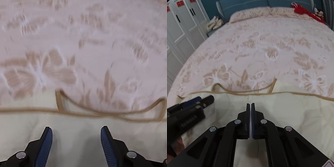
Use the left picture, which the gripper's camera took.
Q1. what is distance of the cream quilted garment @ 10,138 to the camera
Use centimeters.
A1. Around 14.8 cm

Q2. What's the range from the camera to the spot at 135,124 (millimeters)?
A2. Around 192 mm

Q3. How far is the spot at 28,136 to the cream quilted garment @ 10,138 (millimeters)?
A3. Around 26 mm

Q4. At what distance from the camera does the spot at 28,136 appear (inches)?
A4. Around 6.2 in

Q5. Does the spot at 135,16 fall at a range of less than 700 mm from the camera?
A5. Yes

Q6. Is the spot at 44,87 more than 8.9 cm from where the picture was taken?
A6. Yes

